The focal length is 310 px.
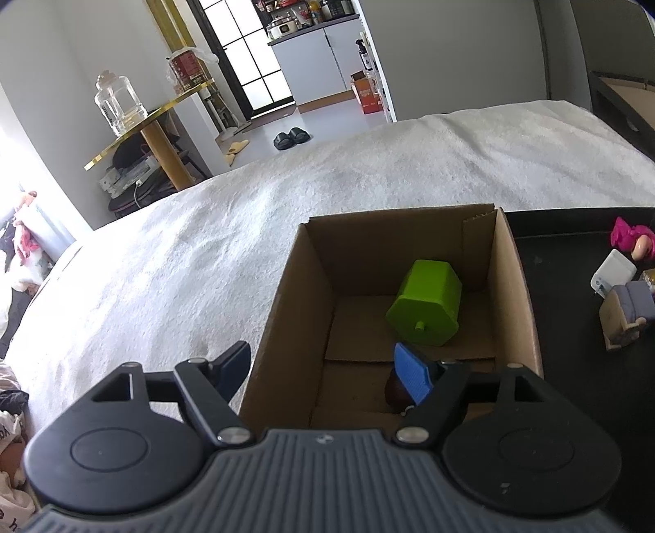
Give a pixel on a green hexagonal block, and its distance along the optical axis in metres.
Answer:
[426, 308], 0.200 metres

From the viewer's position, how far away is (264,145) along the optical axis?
2245mm

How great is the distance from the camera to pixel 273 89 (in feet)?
9.200

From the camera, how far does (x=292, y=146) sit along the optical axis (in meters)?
1.973

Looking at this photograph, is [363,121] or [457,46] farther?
[363,121]

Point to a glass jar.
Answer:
(119, 103)

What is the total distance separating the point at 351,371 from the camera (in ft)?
0.774

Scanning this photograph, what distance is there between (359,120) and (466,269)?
2.011 m

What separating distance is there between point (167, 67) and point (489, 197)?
3.693 feet

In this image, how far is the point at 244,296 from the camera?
1.178 feet

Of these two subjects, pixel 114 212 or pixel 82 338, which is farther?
pixel 114 212

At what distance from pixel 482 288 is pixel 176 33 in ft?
11.587

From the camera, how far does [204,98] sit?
8.448 feet

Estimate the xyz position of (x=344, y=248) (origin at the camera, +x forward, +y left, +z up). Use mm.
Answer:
(244, -18, 18)

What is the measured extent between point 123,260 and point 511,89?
182.5cm

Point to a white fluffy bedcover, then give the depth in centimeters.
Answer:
(205,254), 48.0 centimeters

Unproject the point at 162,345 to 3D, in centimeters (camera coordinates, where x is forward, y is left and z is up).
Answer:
(34.9, 20.8, -9.7)

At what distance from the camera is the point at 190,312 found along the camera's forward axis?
37.4cm

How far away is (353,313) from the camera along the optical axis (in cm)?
27.2

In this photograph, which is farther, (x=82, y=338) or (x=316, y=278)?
(x=82, y=338)

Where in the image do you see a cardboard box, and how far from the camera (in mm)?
[508,271], 167 mm
